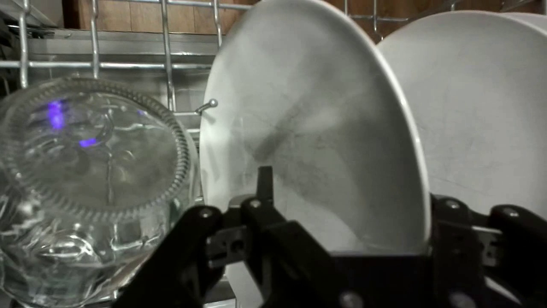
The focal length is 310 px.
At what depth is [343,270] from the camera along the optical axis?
80mm

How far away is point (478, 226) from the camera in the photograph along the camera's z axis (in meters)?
0.117

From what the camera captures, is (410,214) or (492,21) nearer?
(410,214)

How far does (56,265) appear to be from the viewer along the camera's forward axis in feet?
0.371

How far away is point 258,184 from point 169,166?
41mm

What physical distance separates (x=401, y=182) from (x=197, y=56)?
1.825 ft

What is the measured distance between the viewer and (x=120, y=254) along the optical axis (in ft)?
0.391

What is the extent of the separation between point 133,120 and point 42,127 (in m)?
0.030

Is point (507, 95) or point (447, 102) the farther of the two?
point (447, 102)

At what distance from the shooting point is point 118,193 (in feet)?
0.356

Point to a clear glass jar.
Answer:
(94, 150)

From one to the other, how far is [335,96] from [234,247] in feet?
0.258

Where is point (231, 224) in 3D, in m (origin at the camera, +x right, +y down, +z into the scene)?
(-0.016, 0.026, 0.119)

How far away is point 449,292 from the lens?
7.2 cm

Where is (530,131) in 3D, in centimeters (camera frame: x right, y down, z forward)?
(13.7, -1.2, 16.9)

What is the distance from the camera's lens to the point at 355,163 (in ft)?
0.458

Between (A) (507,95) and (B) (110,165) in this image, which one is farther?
(A) (507,95)

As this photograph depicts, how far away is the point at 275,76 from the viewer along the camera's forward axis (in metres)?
0.173
